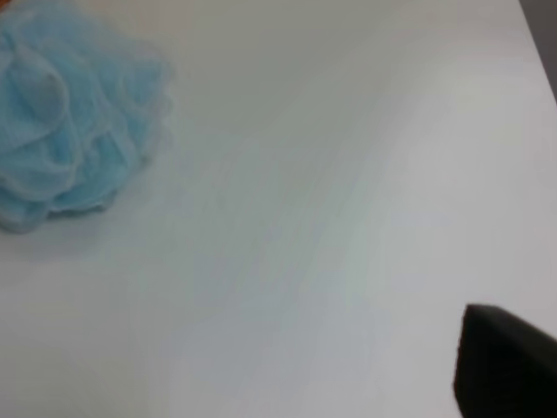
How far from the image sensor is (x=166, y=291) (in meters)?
0.322

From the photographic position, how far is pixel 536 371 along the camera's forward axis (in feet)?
0.311

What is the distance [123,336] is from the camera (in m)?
0.307

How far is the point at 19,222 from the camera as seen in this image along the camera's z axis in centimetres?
30.4

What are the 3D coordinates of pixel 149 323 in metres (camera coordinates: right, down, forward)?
(-0.064, 0.058, 0.313)

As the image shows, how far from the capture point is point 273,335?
0.324 m

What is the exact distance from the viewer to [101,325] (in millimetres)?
307

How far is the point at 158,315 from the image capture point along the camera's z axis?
315 millimetres

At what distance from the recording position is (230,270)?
13.26 inches

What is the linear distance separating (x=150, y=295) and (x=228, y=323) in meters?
0.042

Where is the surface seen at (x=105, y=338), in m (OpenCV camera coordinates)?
(-0.084, 0.063, 0.305)
